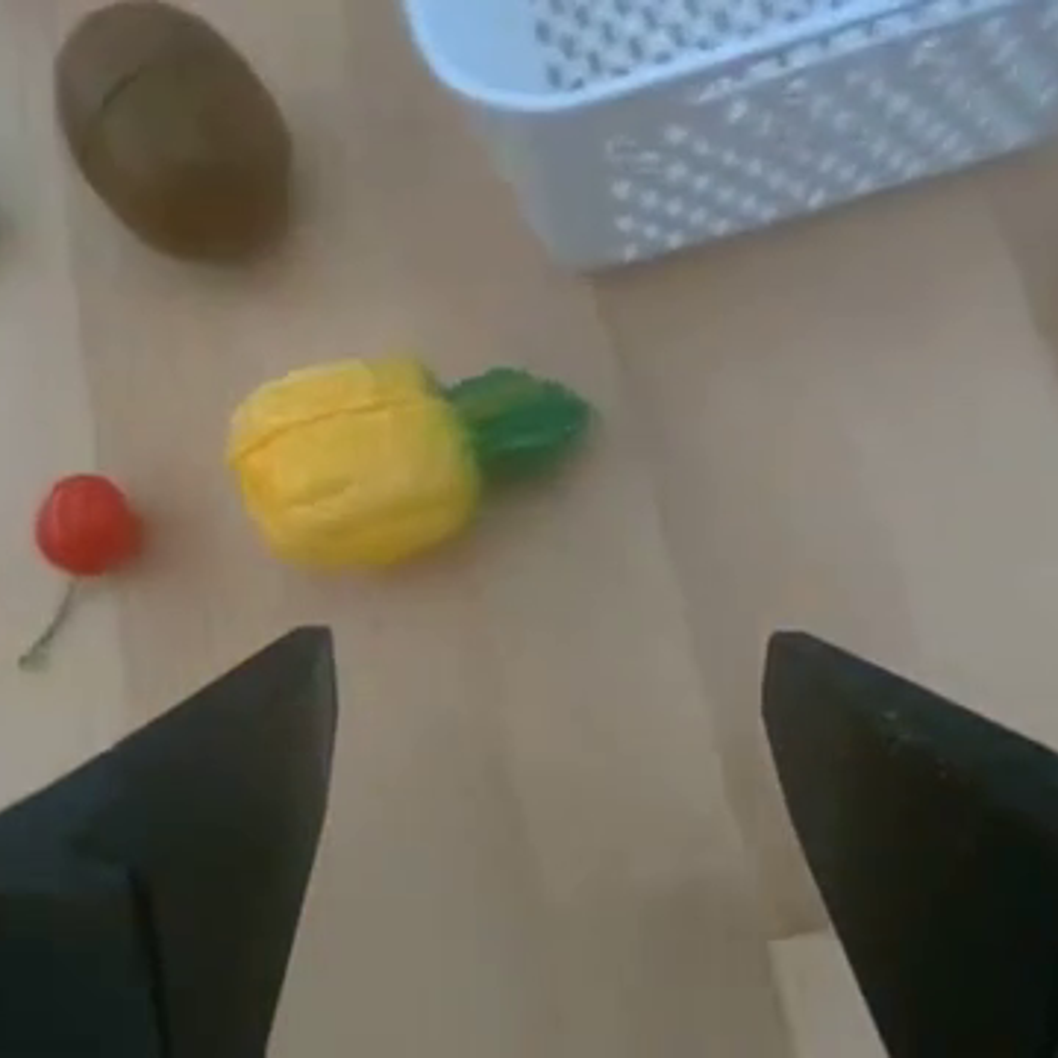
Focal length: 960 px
To bring the yellow pepper at (374, 462) toward the cherry at (86, 524), should the gripper drag it leftward in the image?
=> yes
In the camera image, which way does the gripper travel when it goes straight from the cherry at (86, 524) over to the yellow pepper at (374, 462): right or left?
=> right
